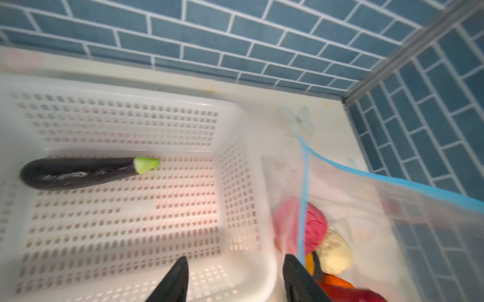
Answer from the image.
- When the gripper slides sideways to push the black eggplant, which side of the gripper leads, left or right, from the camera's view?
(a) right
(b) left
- b
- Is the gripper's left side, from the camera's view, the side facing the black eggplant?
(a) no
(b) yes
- b
